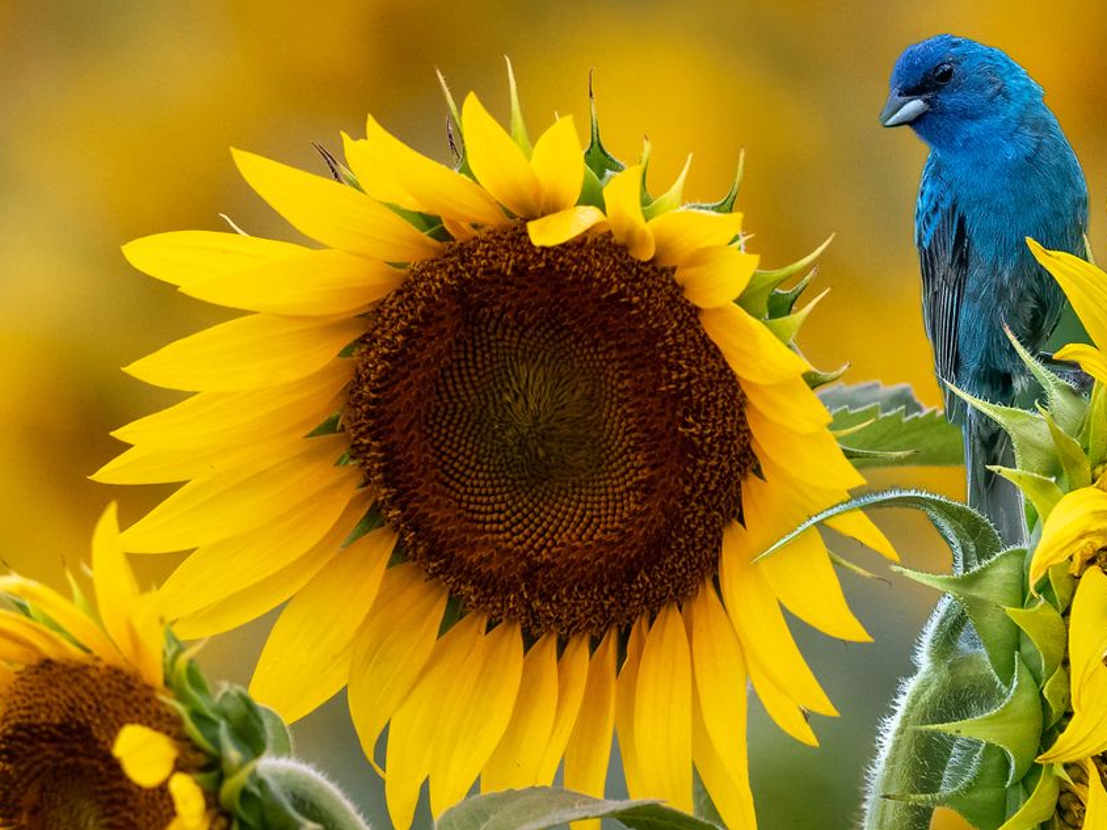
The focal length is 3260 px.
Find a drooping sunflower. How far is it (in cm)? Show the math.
Location: (497, 467)
Edge pixels: (164, 234), (825, 712)
Span in the image = sqrt((825 - 164)^2 + (712 - 234)^2) = 816 px
Real span ≈ 21.3 cm
Distance = focal length * real span / span in the image = 3260 * 21.3 / 816 = 85.1 cm
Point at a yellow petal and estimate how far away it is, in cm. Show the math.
Location: (249, 352)
Edge pixels: (126, 371), (362, 331)
Span in the image = sqrt((362 - 126)^2 + (371 - 331)^2) = 239 px
Real span ≈ 6.1 cm
Distance = focal length * real span / span in the image = 3260 * 6.1 / 239 = 83.2 cm
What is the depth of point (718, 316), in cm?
83.1
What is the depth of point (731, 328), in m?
0.83
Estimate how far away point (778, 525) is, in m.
0.84
